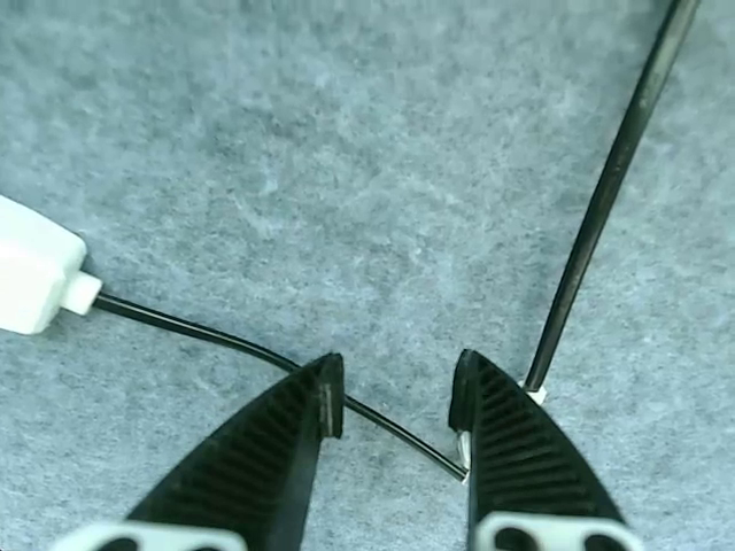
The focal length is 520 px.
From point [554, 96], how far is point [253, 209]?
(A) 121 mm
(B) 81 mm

(B)

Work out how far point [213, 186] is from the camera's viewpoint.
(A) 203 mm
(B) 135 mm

(B)

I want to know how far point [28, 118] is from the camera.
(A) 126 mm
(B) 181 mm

(A)

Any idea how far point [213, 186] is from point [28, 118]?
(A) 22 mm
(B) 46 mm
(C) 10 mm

(B)

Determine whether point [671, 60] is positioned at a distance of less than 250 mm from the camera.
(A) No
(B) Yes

(B)

